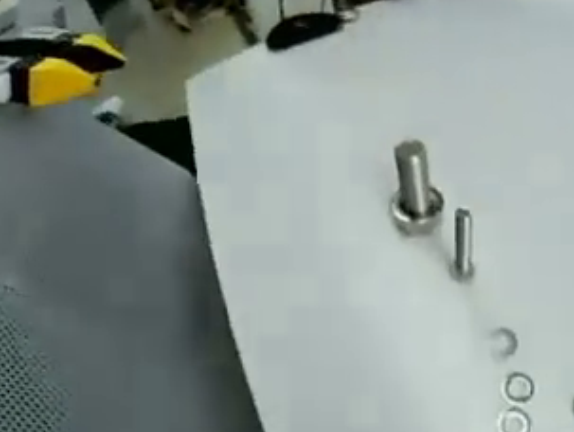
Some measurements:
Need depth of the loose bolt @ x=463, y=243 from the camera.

0.212 m

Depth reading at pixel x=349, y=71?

0.448 m

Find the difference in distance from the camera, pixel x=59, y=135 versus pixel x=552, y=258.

0.075 m

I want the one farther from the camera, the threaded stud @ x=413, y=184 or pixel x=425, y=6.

pixel x=425, y=6

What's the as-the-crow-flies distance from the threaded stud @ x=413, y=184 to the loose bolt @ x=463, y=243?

0.050 m

